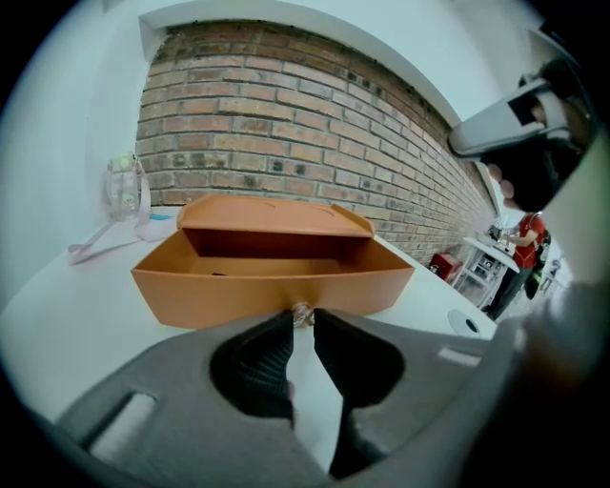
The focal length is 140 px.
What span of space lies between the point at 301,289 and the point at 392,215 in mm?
749

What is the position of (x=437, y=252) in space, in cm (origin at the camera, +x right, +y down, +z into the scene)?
(124.0, 9.9, 105.4)

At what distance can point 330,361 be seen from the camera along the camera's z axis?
0.075 meters

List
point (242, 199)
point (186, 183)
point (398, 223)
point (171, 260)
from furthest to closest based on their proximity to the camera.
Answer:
1. point (398, 223)
2. point (186, 183)
3. point (242, 199)
4. point (171, 260)

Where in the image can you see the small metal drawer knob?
(300, 313)

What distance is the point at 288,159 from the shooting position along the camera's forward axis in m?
0.439

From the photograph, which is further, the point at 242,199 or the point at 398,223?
the point at 398,223

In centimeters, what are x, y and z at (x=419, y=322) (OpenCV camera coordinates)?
(15.4, 10.9, 14.7)

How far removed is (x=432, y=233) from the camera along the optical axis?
88.1 centimetres

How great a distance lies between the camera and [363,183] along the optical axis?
553 millimetres

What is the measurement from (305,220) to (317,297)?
0.109 m

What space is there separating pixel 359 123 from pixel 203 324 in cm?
69.4

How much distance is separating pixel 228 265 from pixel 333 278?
0.431 ft

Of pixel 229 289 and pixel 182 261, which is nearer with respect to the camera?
pixel 229 289

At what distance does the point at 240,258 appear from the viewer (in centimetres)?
18.3

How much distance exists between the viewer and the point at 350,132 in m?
0.449

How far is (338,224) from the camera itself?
0.203m

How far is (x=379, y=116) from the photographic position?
1.447 ft
